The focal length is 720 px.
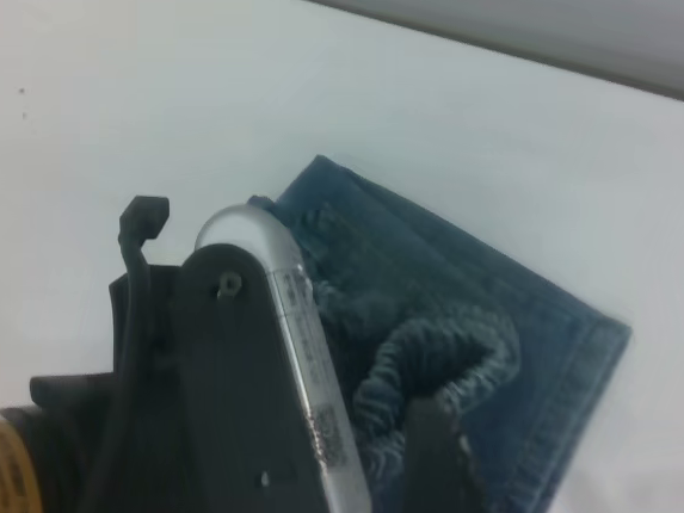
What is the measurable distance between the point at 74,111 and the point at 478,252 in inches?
14.00

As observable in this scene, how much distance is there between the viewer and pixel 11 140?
60.6 centimetres

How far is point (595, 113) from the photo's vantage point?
1.554ft

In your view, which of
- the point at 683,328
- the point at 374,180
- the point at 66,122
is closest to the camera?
the point at 683,328

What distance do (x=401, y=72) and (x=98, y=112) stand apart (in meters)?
0.250

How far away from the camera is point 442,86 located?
20.15 inches

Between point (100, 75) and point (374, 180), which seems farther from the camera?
point (100, 75)

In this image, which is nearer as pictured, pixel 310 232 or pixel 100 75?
pixel 310 232

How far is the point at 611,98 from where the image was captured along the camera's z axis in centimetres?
47.4

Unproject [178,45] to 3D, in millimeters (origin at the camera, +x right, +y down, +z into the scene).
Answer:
(-133, -172, 592)

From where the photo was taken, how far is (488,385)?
16.66 inches

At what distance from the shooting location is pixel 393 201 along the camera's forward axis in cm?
48.9

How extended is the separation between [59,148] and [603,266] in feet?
1.390

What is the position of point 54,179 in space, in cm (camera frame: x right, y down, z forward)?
(-23.0, -6.2, 57.8)

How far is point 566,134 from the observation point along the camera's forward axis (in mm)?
474

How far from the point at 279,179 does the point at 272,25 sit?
13.7 cm

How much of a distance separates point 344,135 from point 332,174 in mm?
33

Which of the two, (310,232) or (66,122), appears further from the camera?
(66,122)

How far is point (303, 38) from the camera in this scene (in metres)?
0.560

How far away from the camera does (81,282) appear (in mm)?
536

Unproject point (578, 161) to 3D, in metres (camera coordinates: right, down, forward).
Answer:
(0.149, -0.060, 0.465)

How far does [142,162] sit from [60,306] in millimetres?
124

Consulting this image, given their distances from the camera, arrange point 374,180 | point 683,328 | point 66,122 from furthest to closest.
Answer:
1. point 66,122
2. point 374,180
3. point 683,328
